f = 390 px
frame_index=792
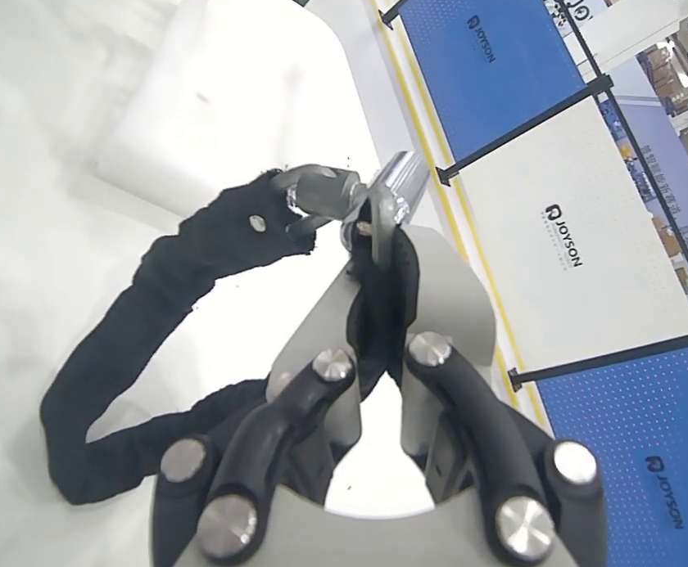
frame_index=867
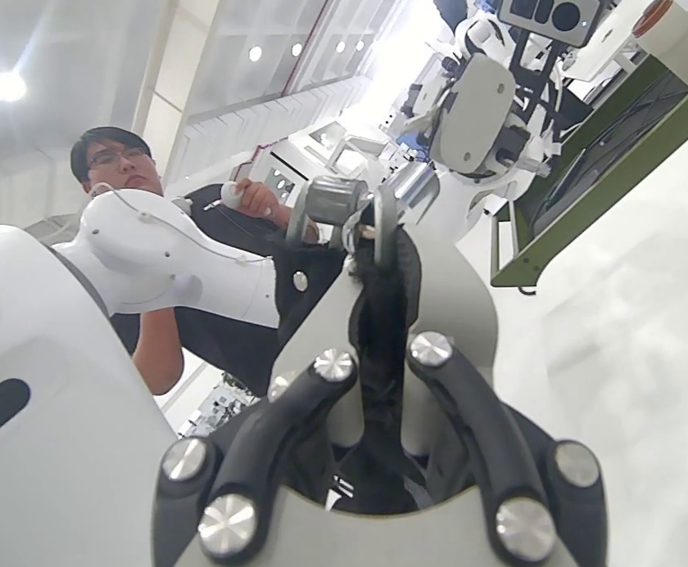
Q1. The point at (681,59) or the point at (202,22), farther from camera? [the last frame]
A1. The point at (202,22)

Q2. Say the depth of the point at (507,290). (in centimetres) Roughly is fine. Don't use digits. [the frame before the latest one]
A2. Two hundred sixty-two centimetres

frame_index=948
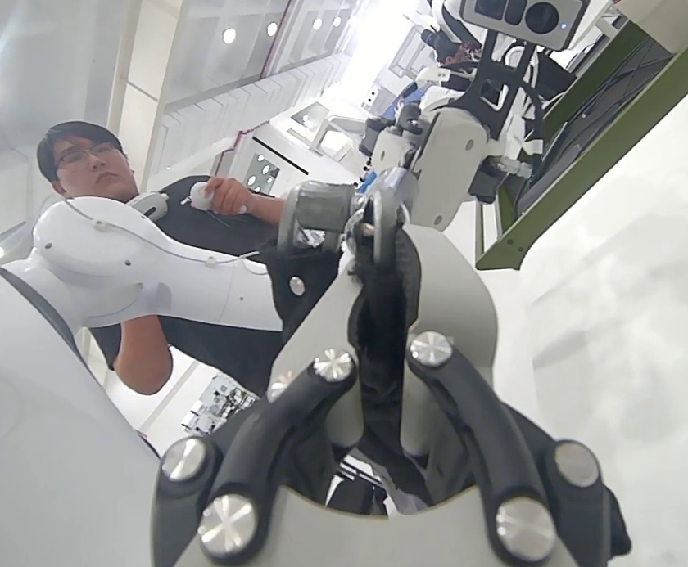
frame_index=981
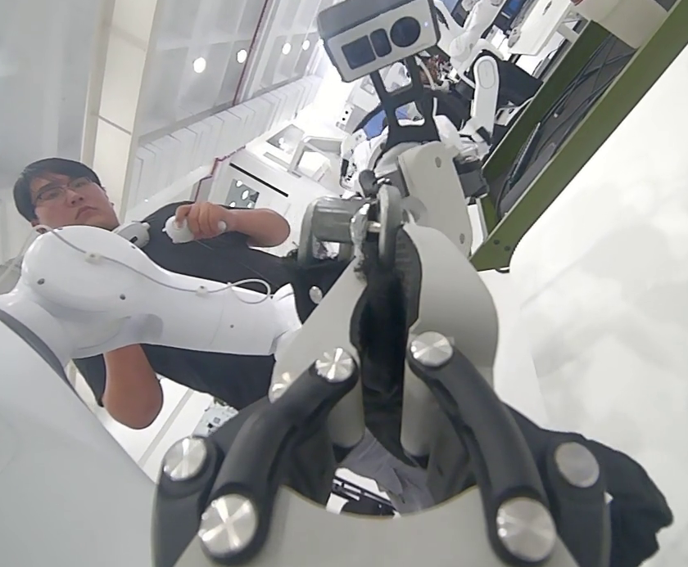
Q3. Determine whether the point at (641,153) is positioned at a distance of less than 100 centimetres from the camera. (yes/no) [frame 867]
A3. Yes

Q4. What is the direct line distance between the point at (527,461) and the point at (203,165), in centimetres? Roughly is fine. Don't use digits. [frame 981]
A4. Seven hundred centimetres

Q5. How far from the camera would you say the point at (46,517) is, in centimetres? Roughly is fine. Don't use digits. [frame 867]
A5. Twenty-seven centimetres

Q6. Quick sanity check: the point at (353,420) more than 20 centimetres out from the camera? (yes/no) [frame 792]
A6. No

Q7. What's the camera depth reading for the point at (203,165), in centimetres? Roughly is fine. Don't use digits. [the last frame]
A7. Six hundred forty centimetres

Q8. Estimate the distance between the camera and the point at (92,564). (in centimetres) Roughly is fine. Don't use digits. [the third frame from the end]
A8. Twenty-eight centimetres

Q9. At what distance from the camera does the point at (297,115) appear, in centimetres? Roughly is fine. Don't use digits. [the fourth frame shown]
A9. Six hundred forty-three centimetres

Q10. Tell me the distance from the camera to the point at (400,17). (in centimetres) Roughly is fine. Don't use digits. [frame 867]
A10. Five hundred ninety-eight centimetres

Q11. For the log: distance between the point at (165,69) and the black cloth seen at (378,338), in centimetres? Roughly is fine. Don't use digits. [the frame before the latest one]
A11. Five hundred seventy-nine centimetres

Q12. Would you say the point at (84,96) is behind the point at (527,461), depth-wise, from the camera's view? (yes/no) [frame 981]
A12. Yes

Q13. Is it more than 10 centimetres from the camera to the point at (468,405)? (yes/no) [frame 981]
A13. No

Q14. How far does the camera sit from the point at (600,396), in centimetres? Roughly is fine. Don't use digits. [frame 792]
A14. Two hundred twenty-one centimetres

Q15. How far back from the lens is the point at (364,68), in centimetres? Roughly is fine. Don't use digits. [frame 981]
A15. Twenty-three centimetres

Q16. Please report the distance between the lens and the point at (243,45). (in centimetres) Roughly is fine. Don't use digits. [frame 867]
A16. Five hundred fifty centimetres

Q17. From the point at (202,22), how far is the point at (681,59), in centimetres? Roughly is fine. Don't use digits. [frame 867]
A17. Five hundred forty centimetres

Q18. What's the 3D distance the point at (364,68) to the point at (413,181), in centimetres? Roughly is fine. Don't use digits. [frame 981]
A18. Ten centimetres

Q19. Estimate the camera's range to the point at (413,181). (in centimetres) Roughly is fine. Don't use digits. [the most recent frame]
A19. Seventeen centimetres

